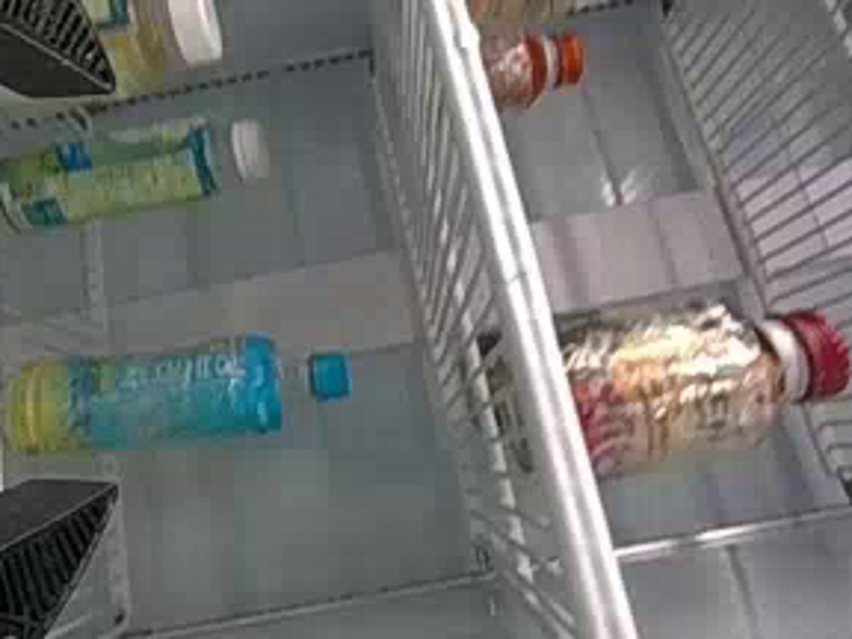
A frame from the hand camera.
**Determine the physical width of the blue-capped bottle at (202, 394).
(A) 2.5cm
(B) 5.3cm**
(B)

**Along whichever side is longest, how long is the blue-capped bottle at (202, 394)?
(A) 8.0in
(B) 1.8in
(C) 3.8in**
(A)

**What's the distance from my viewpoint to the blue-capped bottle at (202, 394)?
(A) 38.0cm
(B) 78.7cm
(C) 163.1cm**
(A)

